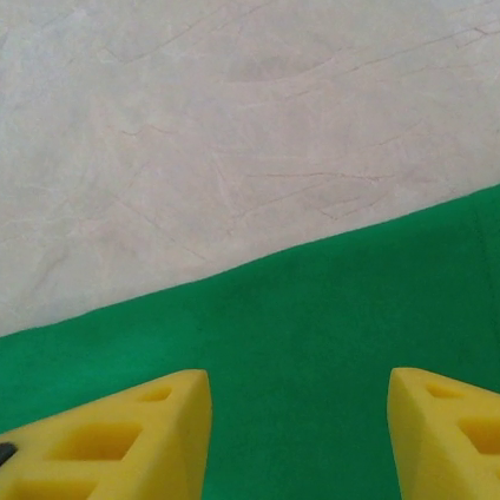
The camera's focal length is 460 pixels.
fingertip plane to the green cloth seen at (459, 288) = 65 millimetres
required lateral move for the green cloth seen at (459, 288) = Right
